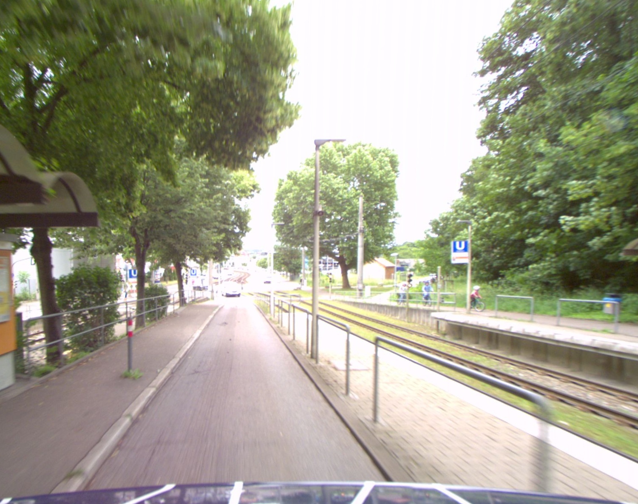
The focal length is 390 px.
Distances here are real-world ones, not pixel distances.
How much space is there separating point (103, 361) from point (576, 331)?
50.7ft

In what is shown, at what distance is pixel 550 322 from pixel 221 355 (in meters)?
15.0

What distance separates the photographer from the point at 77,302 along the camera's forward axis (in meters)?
8.97

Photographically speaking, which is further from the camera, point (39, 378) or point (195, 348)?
point (195, 348)

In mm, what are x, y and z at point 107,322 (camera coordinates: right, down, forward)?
(-5698, 1870, 9353)

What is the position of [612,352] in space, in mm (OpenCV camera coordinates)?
(6919, 2536, 10930)

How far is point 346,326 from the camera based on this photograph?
24.1 m

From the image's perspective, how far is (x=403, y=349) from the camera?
16.8m

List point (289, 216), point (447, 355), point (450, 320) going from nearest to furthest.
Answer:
point (447, 355) < point (450, 320) < point (289, 216)

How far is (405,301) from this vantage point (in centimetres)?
2767

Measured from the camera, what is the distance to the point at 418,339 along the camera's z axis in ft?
63.7

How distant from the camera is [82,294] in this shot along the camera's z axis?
8.36 metres

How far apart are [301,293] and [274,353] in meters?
49.1

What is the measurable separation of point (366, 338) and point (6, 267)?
55.6ft

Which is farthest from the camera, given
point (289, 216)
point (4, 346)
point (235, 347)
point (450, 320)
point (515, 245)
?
point (289, 216)

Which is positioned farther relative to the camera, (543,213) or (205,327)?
(543,213)

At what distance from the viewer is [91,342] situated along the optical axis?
8323mm

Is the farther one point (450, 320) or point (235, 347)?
point (450, 320)

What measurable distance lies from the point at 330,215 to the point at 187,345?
41161 mm

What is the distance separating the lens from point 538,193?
2032 centimetres

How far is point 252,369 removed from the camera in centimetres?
786

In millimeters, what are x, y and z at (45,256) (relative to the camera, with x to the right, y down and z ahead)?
(-5323, 52, 6650)

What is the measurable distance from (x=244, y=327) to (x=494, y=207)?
50.4 feet
